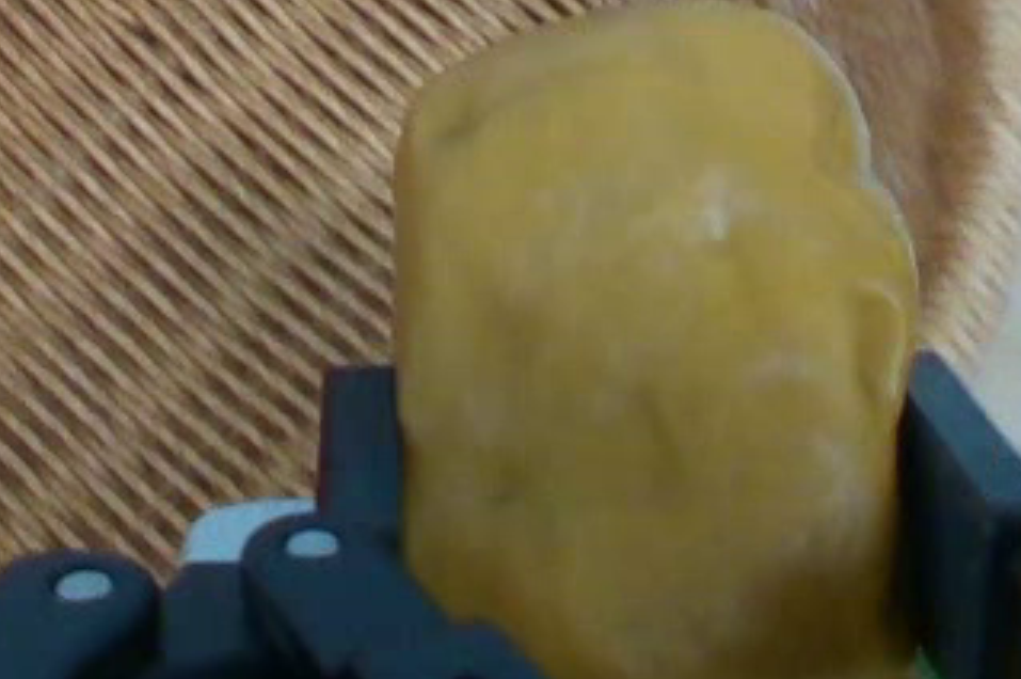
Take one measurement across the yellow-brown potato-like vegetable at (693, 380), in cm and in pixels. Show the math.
Actual span ~ 4.4 cm
Opposite edges: (399, 389), (907, 374)
Span in the image = sqrt((907 - 399)**2 + (389 - 374)**2) = 508 px
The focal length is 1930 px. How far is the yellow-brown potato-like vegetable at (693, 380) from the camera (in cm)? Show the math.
Distance = focal length * actual span / span in the image = 1930 * 4.4 / 508 = 16.7 cm
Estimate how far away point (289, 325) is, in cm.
36.1
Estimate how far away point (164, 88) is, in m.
0.385
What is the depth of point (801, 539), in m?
0.161
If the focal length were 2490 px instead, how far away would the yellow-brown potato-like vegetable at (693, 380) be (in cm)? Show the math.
Distance = focal length * actual span / span in the image = 2490 * 4.4 / 508 = 21.6 cm
